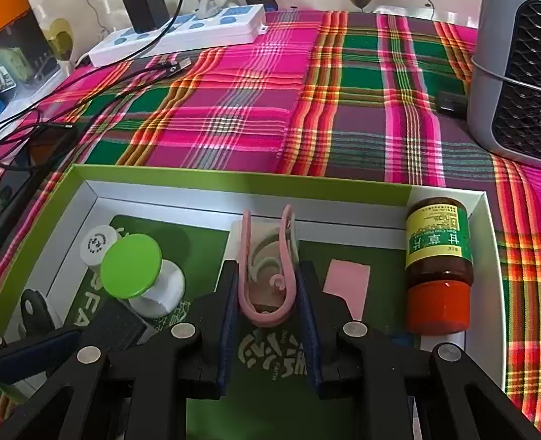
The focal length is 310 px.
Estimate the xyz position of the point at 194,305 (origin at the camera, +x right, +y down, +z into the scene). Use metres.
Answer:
(-0.023, 0.027, 0.093)

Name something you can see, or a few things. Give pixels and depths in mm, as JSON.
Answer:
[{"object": "brown medicine bottle", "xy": [440, 262], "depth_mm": 109}, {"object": "white power strip", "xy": [175, 35], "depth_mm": 312}, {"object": "pink clip", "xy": [290, 274], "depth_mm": 116}, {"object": "green-rimmed box", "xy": [83, 175], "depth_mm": 180}]

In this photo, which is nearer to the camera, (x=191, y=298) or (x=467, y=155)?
(x=191, y=298)

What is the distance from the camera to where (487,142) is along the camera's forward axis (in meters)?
0.160

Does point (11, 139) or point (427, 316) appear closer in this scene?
point (427, 316)

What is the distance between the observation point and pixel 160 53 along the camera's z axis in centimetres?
33.2

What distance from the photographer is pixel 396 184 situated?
12.8 centimetres

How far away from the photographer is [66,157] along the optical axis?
0.792 ft

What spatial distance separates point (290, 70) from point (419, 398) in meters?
0.267

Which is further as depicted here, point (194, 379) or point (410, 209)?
point (410, 209)

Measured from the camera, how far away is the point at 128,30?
36.2cm

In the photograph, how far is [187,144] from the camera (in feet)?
0.711

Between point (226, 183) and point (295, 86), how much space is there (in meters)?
0.135

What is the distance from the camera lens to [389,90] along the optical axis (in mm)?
224

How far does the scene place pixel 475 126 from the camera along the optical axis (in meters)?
0.161

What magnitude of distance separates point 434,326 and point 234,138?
0.564 feet

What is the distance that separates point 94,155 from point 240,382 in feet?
0.697

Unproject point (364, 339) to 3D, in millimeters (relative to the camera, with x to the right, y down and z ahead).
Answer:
(25, 32, 77)
